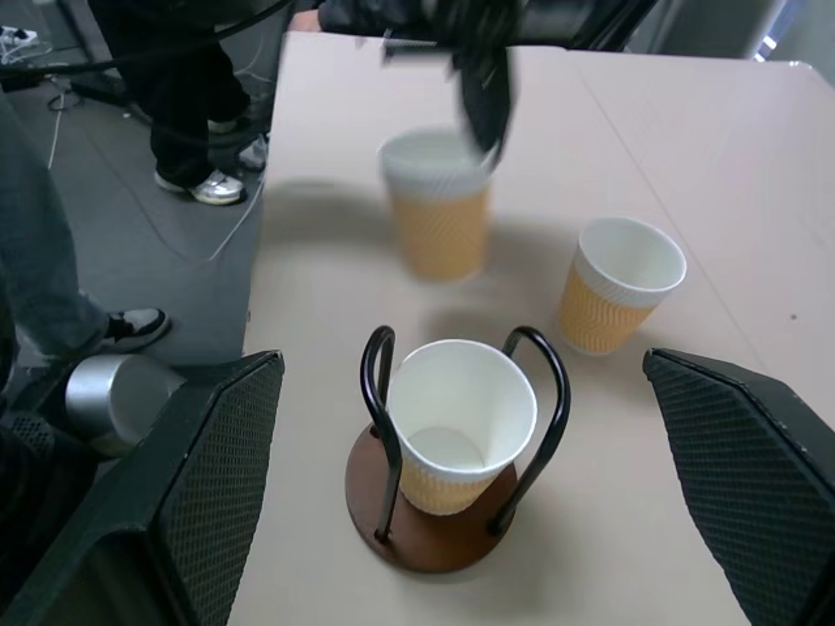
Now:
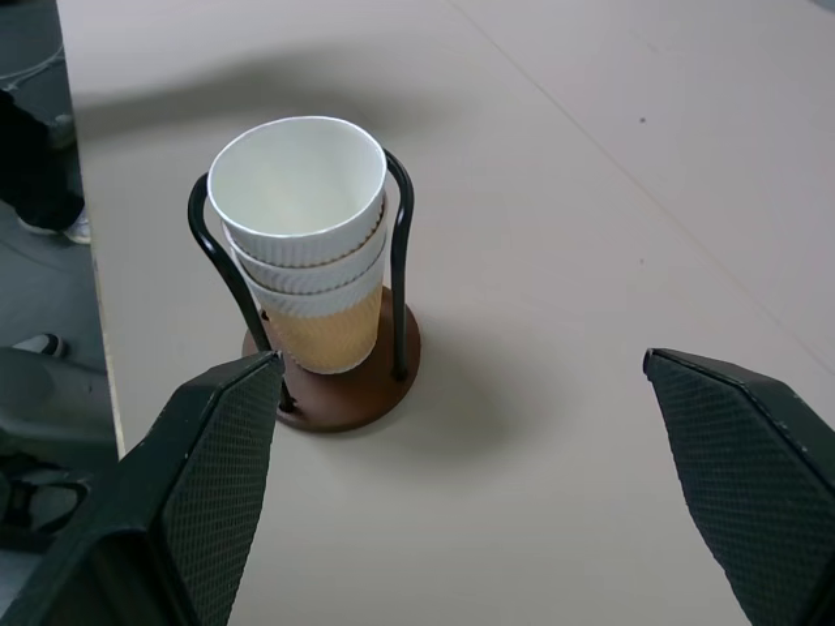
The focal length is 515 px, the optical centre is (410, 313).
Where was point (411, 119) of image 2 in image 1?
[563, 262]
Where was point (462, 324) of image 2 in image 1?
[564, 497]
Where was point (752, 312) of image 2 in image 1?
out of view
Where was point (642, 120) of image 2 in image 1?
[796, 327]
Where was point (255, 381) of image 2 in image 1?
on the gripper
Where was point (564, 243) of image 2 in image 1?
hidden
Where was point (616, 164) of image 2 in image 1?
[758, 370]
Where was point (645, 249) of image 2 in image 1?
hidden
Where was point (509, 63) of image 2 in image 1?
[671, 228]
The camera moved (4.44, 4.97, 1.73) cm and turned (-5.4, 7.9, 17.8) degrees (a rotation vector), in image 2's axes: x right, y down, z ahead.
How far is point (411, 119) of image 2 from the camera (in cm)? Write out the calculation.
Match in image 1: (563, 262)
Lens distortion: small
Without the rotation = (563, 262) rotated by (5.4, -7.9, -17.8) degrees = (462, 182)
Shift in y = 182 - 119 = 63 px
Pixels from centre = 182 - 313 = -131 px
Depth = (focal length * move down - pixels from centre * move ahead) / shift = (515 * 4.97 - (-131) * 1.73) / 63 = (2559.55 - (-226.63)) / 63 = 2786.18 / 63 = 44.2 cm
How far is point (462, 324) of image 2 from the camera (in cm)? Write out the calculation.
Match in image 1: (564, 497)
Lens distortion: small
Without the rotation = (564, 497) rotated by (5.4, -7.9, -17.8) degrees = (526, 398)
Shift in y = 398 - 324 = 74 px
Pixels from centre = 398 - 313 = 85 px
Depth = (focal length * move down - pixels from centre * move ahead) / shift = (515 * 4.97 - 85 * 1.73) / 74 = (2559.55 - 147.05) / 74 = 2412.5 / 74 = 32.6 cm
